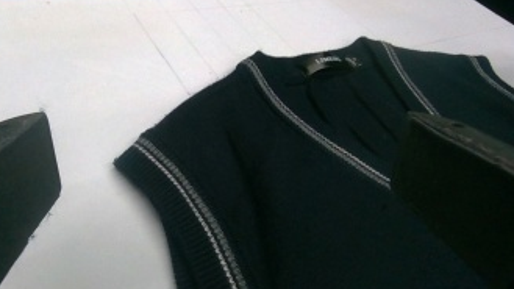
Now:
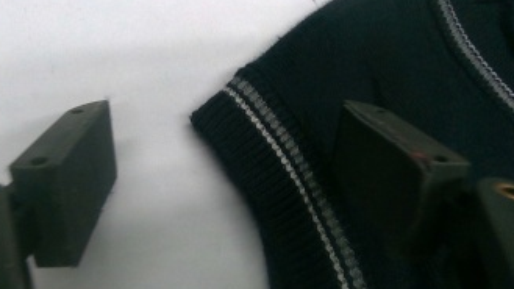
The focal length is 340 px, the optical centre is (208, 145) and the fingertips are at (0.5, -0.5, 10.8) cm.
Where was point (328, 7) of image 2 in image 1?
[194, 92]
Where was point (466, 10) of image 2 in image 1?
[280, 90]
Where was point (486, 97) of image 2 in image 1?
[302, 138]
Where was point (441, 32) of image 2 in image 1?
[266, 102]
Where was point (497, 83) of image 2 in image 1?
[307, 128]
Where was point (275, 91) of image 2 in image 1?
[169, 148]
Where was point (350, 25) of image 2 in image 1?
[210, 104]
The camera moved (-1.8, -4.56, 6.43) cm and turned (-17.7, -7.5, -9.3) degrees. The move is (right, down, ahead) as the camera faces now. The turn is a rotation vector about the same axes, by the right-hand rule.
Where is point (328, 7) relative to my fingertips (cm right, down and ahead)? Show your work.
In image 1: (194, 92)
Lens distortion: small
With the camera's turn undone = (194, 92) rotated by (17.7, 7.5, 9.3) degrees = (259, -23)
Parallax in x = 259 − 328 = -69 px
Pixels from centre = 259 − 208 = 51 px
Depth = (focal length × move right − pixels from centre × move ahead) / parallax = (340 × (-1.8) − 51 × 6.43) / (-69) = (-612 − 327.93) / (-69) = -939.93 / (-69) = 13.6 cm
Right of the camera = (x − centre x) × depth / focal length = (328 − 208) × 13.6 / 340 = 4.8 cm
Down from the camera = (y − centre y) × depth / focal length = (7 − 145) × 13.6 / 340 = -5.5 cm
Offset = (right, down, depth) − fingertips = (4.8, -5.5, 13.6) − (0.5, -0.5, 10.8) = (4.3, -5.0, 2.8) cm
Would the fingertips close on that exact spot? no
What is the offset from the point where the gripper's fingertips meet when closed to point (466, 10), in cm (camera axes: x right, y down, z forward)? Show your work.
In image 1: (280, 90)
Lens distortion: small
With the camera's turn undone = (280, 90) rotated by (17.7, 7.5, 9.3) degrees = (357, -13)
Parallax in x = 357 − 466 = -109 px
Pixels from centre = 357 − 208 = 149 px
Depth = (focal length × move right − pixels from centre × move ahead) / parallax = (340 × (-1.8) − 149 × 6.43) / (-109) = (-612 − 958.07) / (-109) = -1570.07 / (-109) = 14.4 cm
Right of the camera ≈ 11.1 cm
Down from the camera ≈ -5.8 cm
Offset = (right, down, depth) − fingertips = (11.1, -5.8, 14.4) − (0.5, -0.5, 10.8) = (10.6, -5.3, 3.6) cm
Would the fingertips close on that exact spot? no
